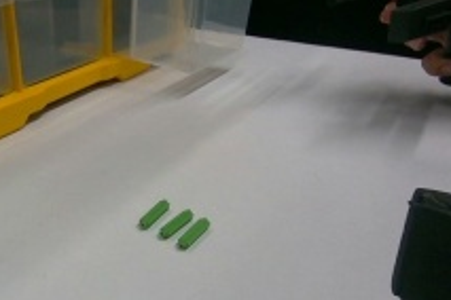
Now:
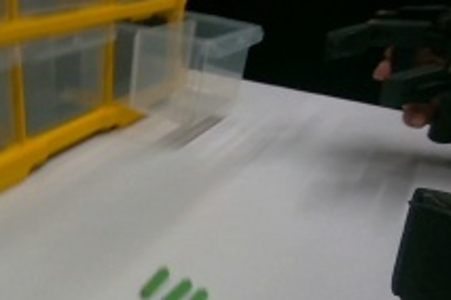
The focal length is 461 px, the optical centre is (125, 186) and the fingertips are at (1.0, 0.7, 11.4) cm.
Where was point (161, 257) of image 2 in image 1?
[161, 192]
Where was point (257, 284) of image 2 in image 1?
[261, 214]
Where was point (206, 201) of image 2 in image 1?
[209, 143]
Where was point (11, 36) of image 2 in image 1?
out of view
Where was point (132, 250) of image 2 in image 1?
[131, 187]
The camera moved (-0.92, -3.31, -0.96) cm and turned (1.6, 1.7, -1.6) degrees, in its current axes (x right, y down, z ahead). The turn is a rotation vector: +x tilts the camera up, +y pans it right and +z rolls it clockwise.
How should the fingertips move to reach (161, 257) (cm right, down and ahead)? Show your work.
In image 1: (161, 192)
Lens distortion: small
With the camera's turn undone = (161, 192) rotated by (-1.6, -1.7, 1.6) degrees = (147, 206)
Disparity in y = 206 - 257 = -51 px
Pixels from centre = 206 - 186 = 20 px
Depth = (focal length * move down - pixels from centre * move ahead) / disparity = (461 * (-3.31) - 20 * (-0.96)) / (-51) = (-1525.91 - (-19.2)) / (-51) = -1506.71 / (-51) = 29.5 cm
Right of the camera = (x - centre x) * depth / focal length = (161 - 125) * 29.5 / 461 = 2.3 cm
Down from the camera = (y - centre y) * depth / focal length = (257 - 186) * 29.5 / 461 = 4.5 cm
Offset = (right, down, depth) - fingertips = (2.3, 4.5, 29.5) - (1.0, 0.7, 11.4) = (1.3, 3.8, 18.1) cm
Would closing now pinch that exact spot? no
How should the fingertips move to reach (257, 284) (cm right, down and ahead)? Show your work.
In image 1: (261, 214)
Lens distortion: small
With the camera's turn undone = (261, 214) rotated by (-1.6, -1.7, 1.6) degrees = (246, 230)
Disparity in y = 230 - 284 = -54 px
Pixels from centre = 230 - 186 = 44 px
Depth = (focal length * move down - pixels from centre * move ahead) / disparity = (461 * (-3.31) - 44 * (-0.96)) / (-54) = (-1525.91 - (-42.24)) / (-54) = -1483.67 / (-54) = 27.5 cm
Right of the camera = (x - centre x) * depth / focal length = (257 - 125) * 27.5 / 461 = 7.9 cm
Down from the camera = (y - centre y) * depth / focal length = (284 - 186) * 27.5 / 461 = 5.8 cm
Offset = (right, down, depth) - fingertips = (7.9, 5.8, 27.5) - (1.0, 0.7, 11.4) = (6.9, 5.1, 16.1) cm
Would closing now pinch that exact spot? no
